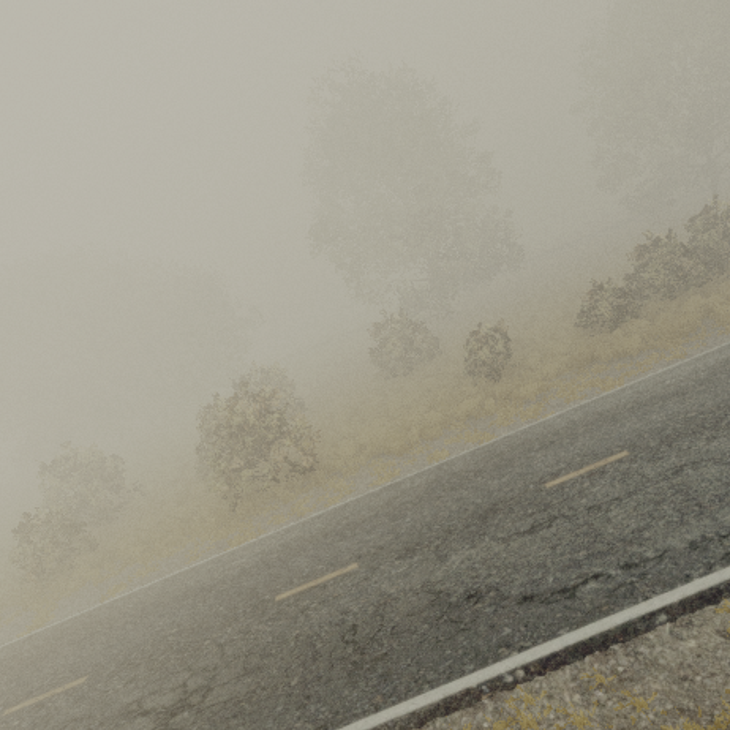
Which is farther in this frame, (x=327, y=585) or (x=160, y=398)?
(x=160, y=398)

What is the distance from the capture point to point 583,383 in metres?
14.9

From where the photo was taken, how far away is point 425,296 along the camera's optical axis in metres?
32.5

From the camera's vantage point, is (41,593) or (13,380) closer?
(41,593)

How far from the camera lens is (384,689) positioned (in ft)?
22.1

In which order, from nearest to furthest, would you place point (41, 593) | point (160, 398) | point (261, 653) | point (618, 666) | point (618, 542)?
point (618, 666) → point (618, 542) → point (261, 653) → point (41, 593) → point (160, 398)

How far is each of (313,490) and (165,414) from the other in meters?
34.1

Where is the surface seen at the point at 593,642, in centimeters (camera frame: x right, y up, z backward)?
(292, -354, -616)

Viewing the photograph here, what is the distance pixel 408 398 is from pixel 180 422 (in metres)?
27.6

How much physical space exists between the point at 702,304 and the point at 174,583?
18.3 metres

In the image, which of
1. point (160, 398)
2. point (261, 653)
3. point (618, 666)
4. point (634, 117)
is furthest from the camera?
point (160, 398)

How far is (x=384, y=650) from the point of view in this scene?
7.40 meters

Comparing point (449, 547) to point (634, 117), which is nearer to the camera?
point (449, 547)

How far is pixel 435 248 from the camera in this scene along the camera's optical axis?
32222mm

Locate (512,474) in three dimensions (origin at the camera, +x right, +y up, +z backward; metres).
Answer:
(3.27, -2.44, -10.90)

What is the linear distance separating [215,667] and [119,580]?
818 centimetres

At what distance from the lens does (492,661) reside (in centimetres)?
646

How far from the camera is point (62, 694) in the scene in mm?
9760

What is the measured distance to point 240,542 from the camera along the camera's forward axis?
45.1ft
